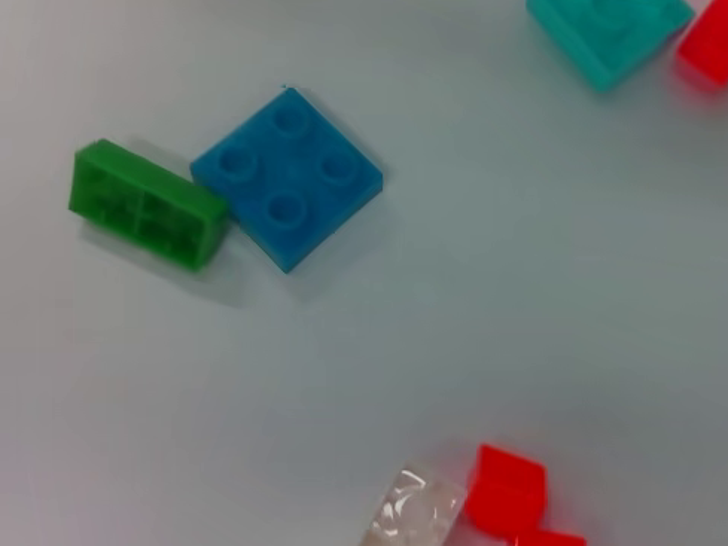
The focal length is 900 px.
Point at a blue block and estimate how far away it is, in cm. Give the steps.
Pixel: (292, 179)
Opposite edges: (239, 127), (337, 227)
Span in pixels = √((337 − 239)² + (227 − 127)²) = 140 px
Physical span ≈ 3.2 cm
Depth = focal length × physical span / span in pixels = 900 × 3.2 / 140 = 20.6 cm
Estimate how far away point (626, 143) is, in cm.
23.4
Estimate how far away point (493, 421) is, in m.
0.205
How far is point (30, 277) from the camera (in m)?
0.200
